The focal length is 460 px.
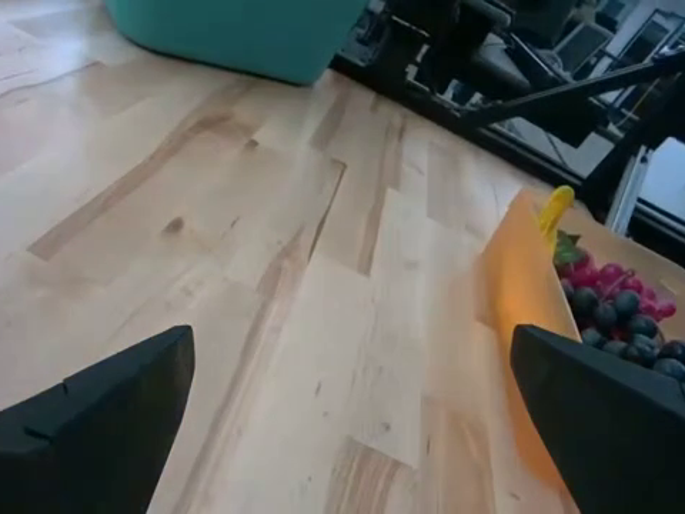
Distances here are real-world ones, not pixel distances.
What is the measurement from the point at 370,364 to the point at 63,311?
0.16m

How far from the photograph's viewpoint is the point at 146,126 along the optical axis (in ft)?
1.12

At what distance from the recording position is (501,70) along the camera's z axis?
3.116 ft

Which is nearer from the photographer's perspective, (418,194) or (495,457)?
(495,457)

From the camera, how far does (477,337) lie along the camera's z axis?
334mm

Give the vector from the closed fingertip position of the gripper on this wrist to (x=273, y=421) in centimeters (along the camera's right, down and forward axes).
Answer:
(-3.5, 5.5, 9.9)

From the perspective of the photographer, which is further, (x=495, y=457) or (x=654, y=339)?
(x=654, y=339)

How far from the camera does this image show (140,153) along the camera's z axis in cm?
31.3

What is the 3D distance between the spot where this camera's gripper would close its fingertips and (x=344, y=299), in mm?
188

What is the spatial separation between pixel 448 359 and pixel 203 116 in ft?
0.92

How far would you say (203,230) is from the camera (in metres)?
0.28

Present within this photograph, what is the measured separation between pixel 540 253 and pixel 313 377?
0.647 ft

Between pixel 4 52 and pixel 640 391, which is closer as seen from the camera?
pixel 640 391

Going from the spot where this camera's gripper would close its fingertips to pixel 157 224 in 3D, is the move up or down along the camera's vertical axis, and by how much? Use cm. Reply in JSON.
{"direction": "up", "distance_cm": 3.9}

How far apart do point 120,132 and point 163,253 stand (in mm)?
124

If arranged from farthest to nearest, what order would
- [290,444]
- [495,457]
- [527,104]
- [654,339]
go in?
[527,104] → [654,339] → [495,457] → [290,444]

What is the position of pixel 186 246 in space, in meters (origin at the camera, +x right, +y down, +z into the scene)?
(-0.092, -0.006, 0.267)

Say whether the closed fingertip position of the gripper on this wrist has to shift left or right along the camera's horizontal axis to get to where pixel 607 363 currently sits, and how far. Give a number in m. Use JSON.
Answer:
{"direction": "right", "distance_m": 0.044}

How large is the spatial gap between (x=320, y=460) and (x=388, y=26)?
595mm

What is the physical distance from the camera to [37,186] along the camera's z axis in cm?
24.7

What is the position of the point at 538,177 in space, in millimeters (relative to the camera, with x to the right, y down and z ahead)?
(297, -120, 719)

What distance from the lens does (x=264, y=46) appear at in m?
0.48

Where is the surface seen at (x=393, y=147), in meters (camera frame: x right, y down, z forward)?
(0.058, -0.126, 0.540)

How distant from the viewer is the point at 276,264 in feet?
0.96

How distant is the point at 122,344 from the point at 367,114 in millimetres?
460

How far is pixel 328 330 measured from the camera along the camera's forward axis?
0.27m

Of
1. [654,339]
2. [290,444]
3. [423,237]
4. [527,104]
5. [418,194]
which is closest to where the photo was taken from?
[290,444]
